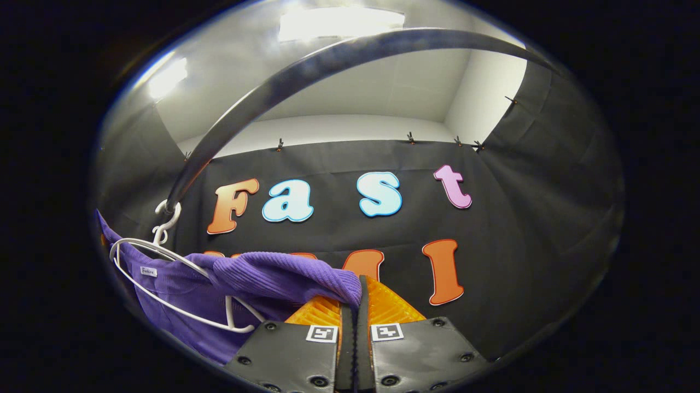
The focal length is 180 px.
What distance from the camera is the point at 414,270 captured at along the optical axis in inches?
21.79

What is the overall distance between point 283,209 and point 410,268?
0.58 m

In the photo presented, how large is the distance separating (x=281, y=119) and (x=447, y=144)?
1.64m

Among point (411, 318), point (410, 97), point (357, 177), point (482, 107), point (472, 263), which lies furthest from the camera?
point (410, 97)

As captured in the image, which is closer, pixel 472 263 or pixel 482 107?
pixel 472 263

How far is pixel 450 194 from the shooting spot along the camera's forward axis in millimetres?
751

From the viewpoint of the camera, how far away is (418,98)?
1500 millimetres

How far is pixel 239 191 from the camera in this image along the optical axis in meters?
0.79

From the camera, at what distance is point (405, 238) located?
2.064 feet

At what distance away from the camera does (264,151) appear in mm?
967

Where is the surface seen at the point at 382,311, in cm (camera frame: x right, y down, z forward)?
(1.8, 7.6, 8.4)

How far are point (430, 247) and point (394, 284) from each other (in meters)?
0.21

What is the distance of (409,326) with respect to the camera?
62 millimetres

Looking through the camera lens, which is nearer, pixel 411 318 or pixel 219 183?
pixel 411 318

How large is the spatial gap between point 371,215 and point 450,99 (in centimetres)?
191.1

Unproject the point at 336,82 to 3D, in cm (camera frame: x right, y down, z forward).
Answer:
(-14.8, -128.2, 131.3)

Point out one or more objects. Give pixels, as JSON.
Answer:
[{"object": "rail", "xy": [306, 63]}, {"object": "hanger", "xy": [163, 251]}]

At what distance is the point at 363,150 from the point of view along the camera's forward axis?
942 millimetres
